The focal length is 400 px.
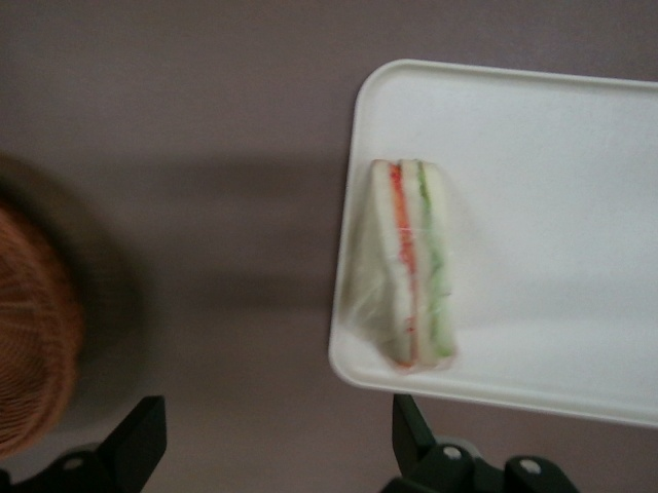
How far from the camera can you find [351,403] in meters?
0.38

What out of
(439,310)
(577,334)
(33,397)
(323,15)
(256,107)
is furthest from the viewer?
(33,397)

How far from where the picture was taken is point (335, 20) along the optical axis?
0.28 metres

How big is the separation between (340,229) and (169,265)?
15.5 cm

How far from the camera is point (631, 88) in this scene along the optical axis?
0.27 meters

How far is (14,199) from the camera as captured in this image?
0.34 meters

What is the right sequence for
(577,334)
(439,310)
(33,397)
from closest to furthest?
(439,310) → (577,334) → (33,397)

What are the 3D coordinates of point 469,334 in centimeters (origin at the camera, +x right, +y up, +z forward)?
(11.8, -7.1, 34.1)

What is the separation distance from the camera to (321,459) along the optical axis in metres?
0.40

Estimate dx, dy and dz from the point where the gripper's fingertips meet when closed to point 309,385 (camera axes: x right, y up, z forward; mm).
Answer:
(-8, -74, 212)

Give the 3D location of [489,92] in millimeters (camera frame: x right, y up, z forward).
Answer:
(113, 113, 283)

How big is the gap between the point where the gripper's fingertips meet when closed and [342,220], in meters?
0.18

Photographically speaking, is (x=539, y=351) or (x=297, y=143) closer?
(x=297, y=143)

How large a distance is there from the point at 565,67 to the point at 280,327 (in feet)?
0.98

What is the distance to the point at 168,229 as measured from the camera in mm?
340

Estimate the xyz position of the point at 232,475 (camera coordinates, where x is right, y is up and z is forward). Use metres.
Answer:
(-0.105, -0.237, 0.419)

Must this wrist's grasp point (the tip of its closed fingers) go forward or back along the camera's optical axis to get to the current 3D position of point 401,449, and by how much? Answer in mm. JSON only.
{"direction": "back", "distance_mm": 33}

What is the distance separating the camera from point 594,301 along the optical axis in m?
0.32

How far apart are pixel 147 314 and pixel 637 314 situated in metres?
0.42

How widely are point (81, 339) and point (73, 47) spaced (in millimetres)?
256

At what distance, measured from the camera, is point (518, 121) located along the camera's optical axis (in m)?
0.29

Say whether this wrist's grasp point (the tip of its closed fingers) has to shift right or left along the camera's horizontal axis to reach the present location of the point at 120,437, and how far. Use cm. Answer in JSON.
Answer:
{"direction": "left", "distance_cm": 4.9}

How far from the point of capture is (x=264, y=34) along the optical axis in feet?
0.94

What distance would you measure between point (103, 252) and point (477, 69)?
1.108 feet

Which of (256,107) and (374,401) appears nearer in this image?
(256,107)

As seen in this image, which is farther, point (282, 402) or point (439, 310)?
point (282, 402)

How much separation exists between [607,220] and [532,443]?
0.21 meters
